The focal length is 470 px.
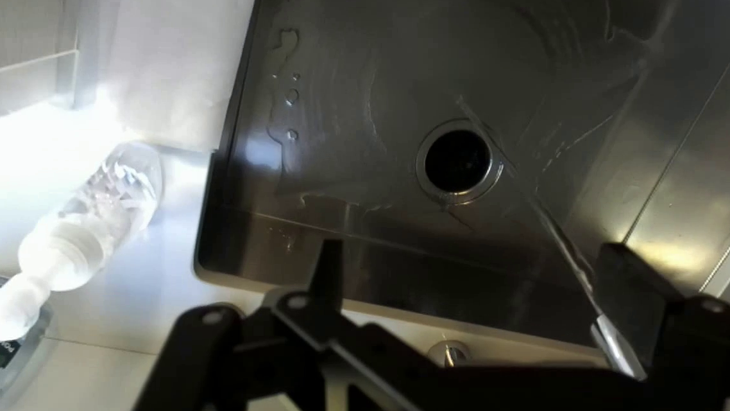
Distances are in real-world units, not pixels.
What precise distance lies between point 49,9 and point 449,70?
1.293ft

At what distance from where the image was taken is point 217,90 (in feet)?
1.182

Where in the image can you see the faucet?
(615,345)

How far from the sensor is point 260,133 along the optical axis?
579 mm

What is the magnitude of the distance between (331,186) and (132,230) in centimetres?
28.1

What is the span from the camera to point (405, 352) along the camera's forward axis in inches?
3.52

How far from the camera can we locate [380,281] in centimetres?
59.8

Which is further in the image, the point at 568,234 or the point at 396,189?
the point at 568,234

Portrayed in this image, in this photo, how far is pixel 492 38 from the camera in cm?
54.9

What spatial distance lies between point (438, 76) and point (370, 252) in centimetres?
24.6

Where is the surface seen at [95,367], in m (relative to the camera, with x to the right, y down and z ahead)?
(-0.255, 0.153, 0.454)

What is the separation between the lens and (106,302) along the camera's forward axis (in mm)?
456

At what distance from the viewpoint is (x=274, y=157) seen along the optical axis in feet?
1.947

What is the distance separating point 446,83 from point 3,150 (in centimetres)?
44.2

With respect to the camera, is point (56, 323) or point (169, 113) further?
point (56, 323)

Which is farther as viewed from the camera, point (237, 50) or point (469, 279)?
point (469, 279)

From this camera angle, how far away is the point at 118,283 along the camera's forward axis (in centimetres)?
44.9

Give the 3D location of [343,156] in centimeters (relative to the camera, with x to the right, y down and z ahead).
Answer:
(-2.7, -6.2, 60.0)
